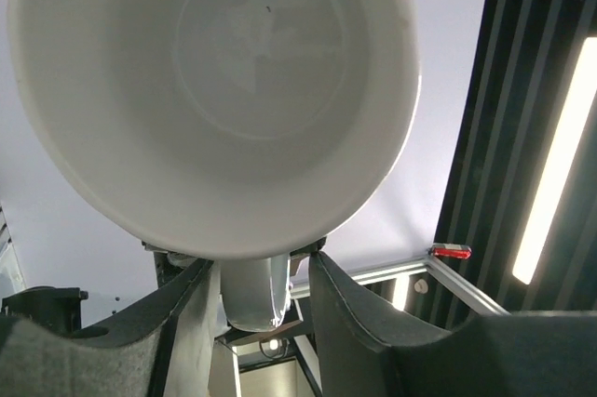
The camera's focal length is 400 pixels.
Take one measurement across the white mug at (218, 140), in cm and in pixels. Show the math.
Physical size ≈ 8.5 cm
Edges: (41, 140), (404, 140)
Size in the image = 404 - 41 = 363 px
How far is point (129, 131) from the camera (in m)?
0.110
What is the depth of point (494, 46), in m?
2.278
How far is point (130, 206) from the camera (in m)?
0.098
